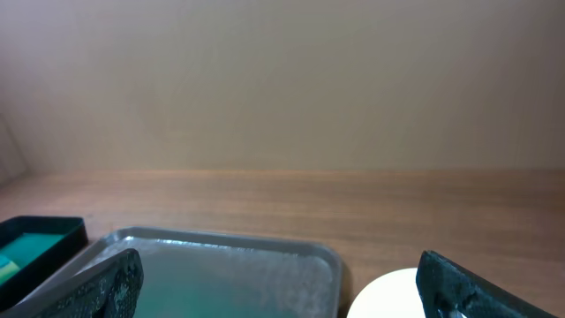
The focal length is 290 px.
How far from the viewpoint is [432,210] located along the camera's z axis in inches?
18.43

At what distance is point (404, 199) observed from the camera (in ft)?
1.661

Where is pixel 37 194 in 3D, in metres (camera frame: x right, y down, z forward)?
(-0.617, 0.094, 0.721)

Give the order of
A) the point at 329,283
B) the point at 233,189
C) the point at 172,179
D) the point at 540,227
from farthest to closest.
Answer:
the point at 172,179 > the point at 233,189 > the point at 540,227 > the point at 329,283

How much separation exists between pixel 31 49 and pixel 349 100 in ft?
2.530

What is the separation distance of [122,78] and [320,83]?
46.5cm

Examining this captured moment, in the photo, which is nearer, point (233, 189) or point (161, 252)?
point (161, 252)

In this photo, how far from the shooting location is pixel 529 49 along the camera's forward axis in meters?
0.466

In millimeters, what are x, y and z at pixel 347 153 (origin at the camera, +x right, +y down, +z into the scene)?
(146, -10, 619)

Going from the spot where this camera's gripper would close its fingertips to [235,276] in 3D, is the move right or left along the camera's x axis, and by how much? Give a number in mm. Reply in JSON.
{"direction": "left", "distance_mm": 60}

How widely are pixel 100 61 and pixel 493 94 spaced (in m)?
0.826

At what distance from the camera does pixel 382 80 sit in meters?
0.540

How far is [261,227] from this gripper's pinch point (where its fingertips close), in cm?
40.0

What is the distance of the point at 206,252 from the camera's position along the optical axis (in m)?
0.438

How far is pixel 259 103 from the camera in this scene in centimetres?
61.8

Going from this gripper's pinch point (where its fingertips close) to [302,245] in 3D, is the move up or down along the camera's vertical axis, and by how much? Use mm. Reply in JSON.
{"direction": "down", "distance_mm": 91}

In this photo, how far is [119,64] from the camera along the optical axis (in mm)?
655

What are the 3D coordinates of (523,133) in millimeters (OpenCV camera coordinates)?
(448, -44, 522)

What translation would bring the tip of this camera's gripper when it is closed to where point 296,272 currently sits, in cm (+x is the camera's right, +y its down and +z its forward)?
(2.2, 11.7, 28.5)

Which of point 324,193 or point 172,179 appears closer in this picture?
point 324,193

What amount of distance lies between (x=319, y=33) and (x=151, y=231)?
1.523 ft

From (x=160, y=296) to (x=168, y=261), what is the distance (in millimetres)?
65

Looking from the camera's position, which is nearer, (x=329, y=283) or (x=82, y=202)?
(x=329, y=283)

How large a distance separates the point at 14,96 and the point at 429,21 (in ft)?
3.353

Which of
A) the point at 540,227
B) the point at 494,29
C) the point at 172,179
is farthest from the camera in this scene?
the point at 172,179

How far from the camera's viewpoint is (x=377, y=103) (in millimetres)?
560

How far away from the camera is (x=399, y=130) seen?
1.879 feet
